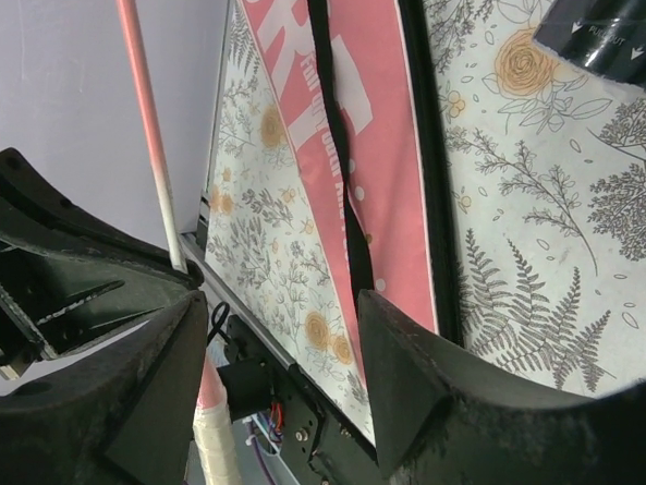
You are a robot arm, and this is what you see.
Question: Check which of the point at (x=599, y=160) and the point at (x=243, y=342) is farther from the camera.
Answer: The point at (x=243, y=342).

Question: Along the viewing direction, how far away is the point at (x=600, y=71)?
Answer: 20.8 cm.

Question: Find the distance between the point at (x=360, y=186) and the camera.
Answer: 39.4 cm.

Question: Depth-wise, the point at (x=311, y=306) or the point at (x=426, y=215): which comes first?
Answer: The point at (x=426, y=215).

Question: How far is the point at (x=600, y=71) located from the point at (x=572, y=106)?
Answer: 7.0 cm.

